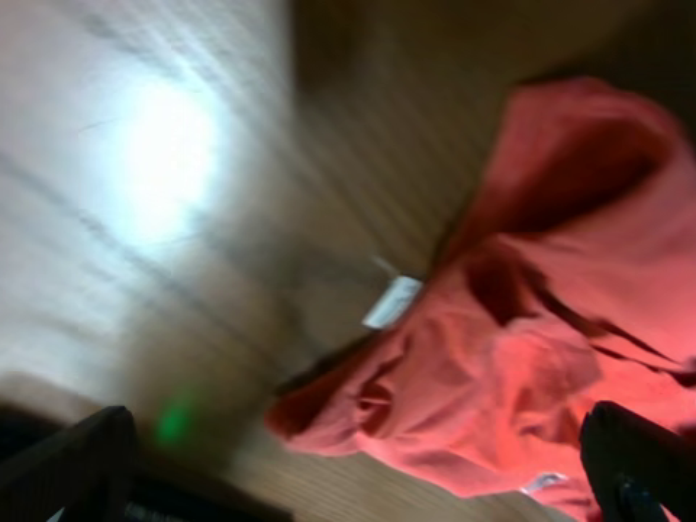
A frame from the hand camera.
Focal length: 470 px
Checking alignment with the small white label seen at (392, 302): does the arm go left or right? Answer: right
How far off is the small white label seen at (392, 302) from whoever took this picture? Round it. Answer: roughly 8 in
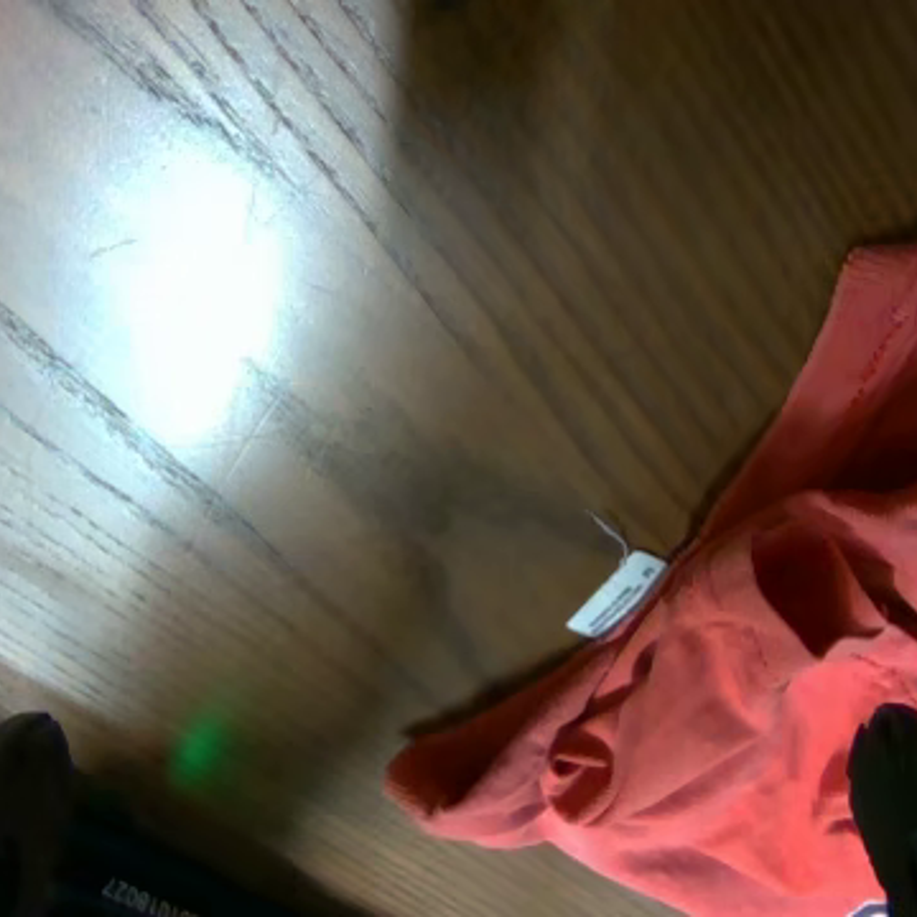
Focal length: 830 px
Checking alignment with the white tag seen at (617, 592): does the arm go left or right? Answer: right
How far off is the white tag seen at (617, 592) from whoever took this picture? Round it. Answer: roughly 8 in
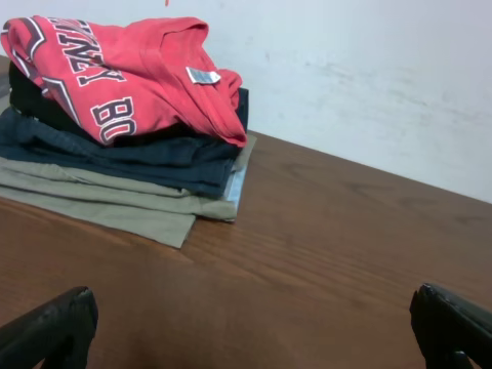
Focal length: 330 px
Checking alignment with the coral-red T-shirt seen at (120, 76): does the arm go left or right? Answer: left
How far off is the coral-red T-shirt seen at (120, 76) from whoever took this picture? Round it. Answer: roughly 14 in
